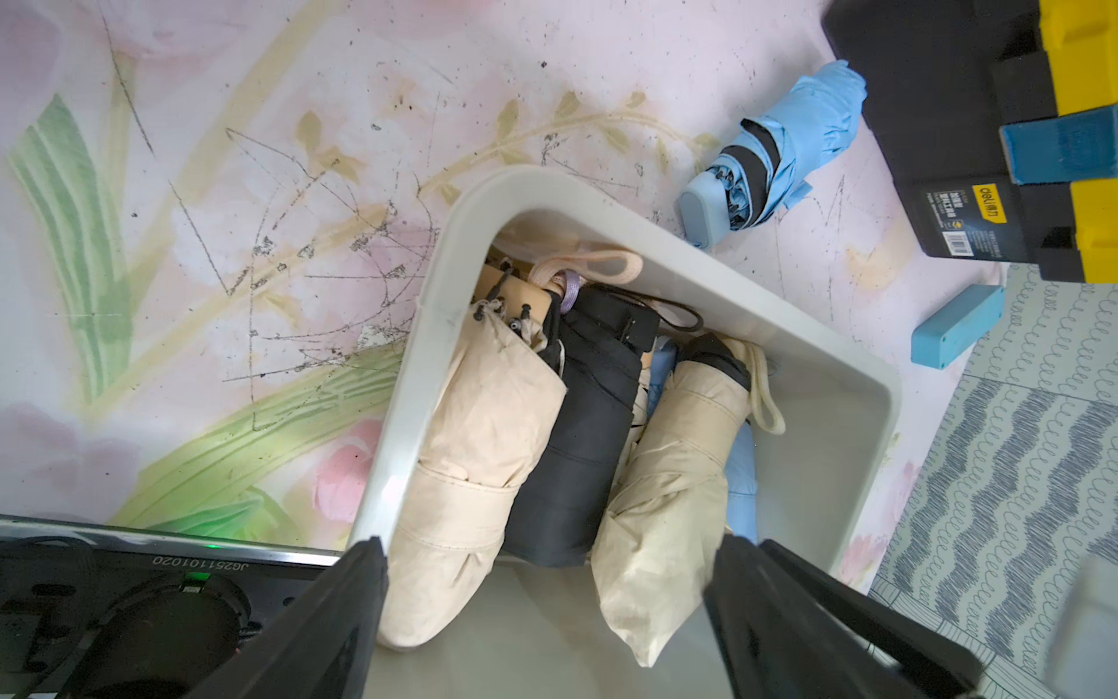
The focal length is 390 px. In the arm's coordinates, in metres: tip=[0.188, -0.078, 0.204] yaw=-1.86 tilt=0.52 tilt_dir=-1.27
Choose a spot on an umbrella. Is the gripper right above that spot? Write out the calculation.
Umbrella: pixel (502, 394)
Where the gripper would land: (474, 441)
Gap right in the image ≈ 0.011 m
Gap up in the image ≈ 0.019 m
Image right, in the arm's axes = (cos(yaw), sin(yaw)) = (cos(-1.86), sin(-1.86)) = (-0.285, -0.958)
Image up, in the arm's axes = (-sin(yaw), cos(yaw)) = (0.958, -0.285)
Move = gap right × image right + gap up × image up = 0.011 × (-0.285, -0.958) + 0.019 × (0.958, -0.285) = (0.015, -0.016) m
Target = tip + move = (0.188, -0.078) + (0.015, -0.016) = (0.203, -0.094) m
Length of the move = √(0.015² + (-0.016)²) = 0.022 m
Lined up (within 0.02 m)? 0.022 ≥ 0.02, so no
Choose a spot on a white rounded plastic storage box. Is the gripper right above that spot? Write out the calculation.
White rounded plastic storage box: pixel (836, 389)
Where the gripper would land: (474, 441)
Gap right in the image ≈ 0.247 m
Gap up in the image ≈ -0.012 m, ignoring height (the point only appears above the landing spot because of the viewpoint)
Image right, in the arm's axes = (cos(yaw), sin(yaw)) = (cos(-1.86), sin(-1.86)) = (-0.285, -0.958)
Image up, in the arm's axes = (-sin(yaw), cos(yaw)) = (0.958, -0.285)
Move = gap right × image right + gap up × image up = 0.247 × (-0.285, -0.958) + (-0.012) × (0.958, -0.285) = (-0.082, -0.233) m
Target = tip + move = (0.188, -0.078) + (-0.082, -0.233) = (0.106, -0.311) m
Length of the move = √((-0.082)² + (-0.233)²) = 0.247 m
Lined up (within 0.02 m)? 0.247 ≥ 0.02, so no
